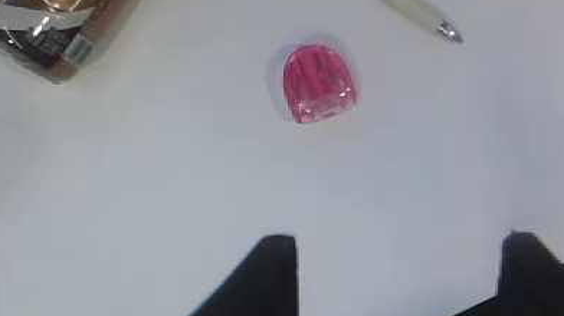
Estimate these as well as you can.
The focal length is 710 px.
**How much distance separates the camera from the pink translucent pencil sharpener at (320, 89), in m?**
0.384 meters

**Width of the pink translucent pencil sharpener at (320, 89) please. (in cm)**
3.6 centimeters

